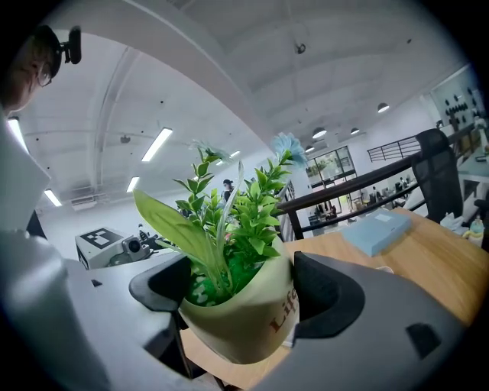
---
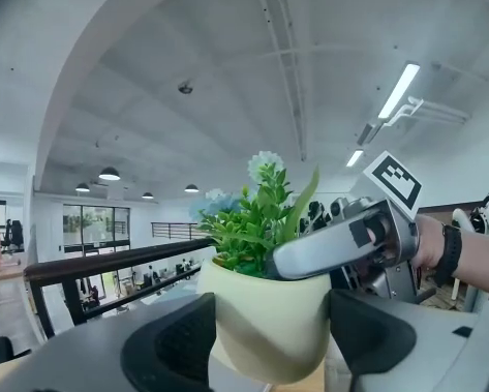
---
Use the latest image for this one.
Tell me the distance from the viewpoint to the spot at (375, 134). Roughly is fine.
2.4 m
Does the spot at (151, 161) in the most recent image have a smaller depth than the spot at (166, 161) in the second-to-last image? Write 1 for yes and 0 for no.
0
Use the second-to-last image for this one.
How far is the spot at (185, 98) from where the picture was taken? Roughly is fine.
2.0 m
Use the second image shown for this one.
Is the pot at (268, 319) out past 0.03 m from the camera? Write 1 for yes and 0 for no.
1
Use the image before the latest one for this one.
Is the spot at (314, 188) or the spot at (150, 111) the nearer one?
the spot at (150, 111)
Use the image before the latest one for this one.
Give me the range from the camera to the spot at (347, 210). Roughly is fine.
5.5 m
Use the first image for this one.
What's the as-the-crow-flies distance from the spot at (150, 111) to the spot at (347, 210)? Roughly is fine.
9.5 m
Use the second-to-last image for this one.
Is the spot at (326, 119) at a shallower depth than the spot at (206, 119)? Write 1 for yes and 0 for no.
0
